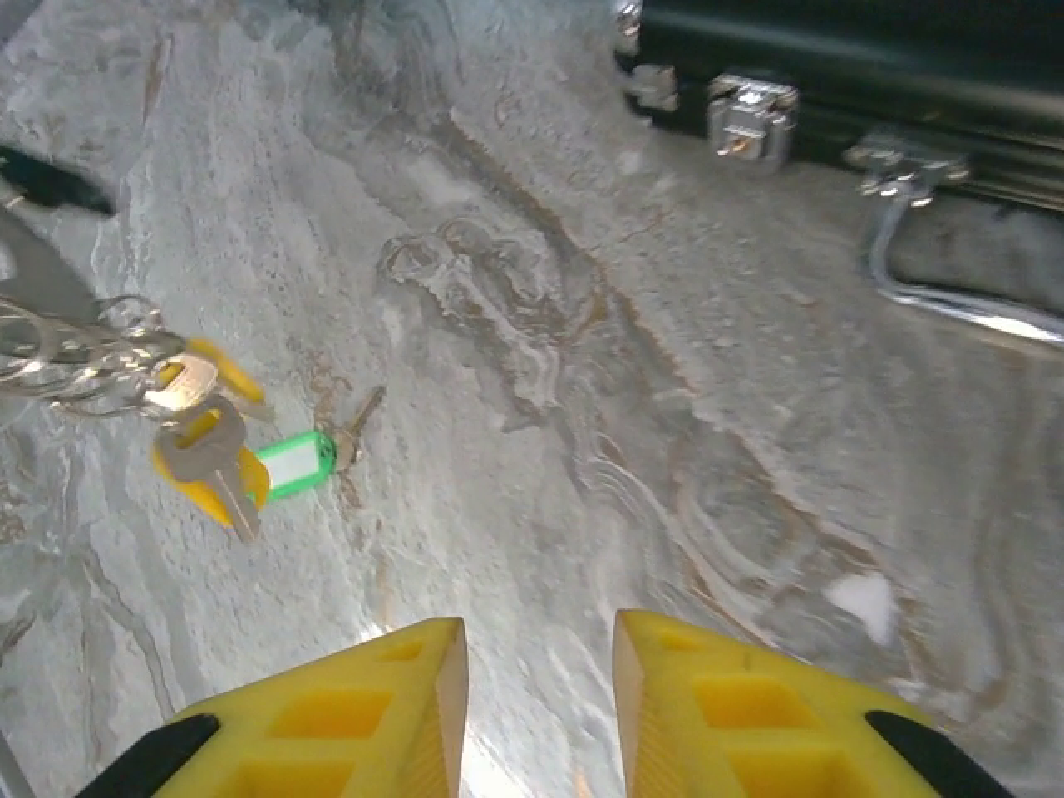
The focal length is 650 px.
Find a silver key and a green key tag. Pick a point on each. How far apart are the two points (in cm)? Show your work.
Silver key: pixel (220, 453), depth ≈ 20.7 cm
Green key tag: pixel (301, 461), depth ≈ 26.7 cm
Difference across the image ≈ 1.0 cm
Depth difference = 26.7 - 20.7 = 6.0 cm
Total distance = √(difference across the image² + depth difference²) = √(1.0² + 6.0²) = 6.1 cm
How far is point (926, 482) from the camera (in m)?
0.206
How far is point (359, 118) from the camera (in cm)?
29.8
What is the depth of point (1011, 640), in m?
0.192
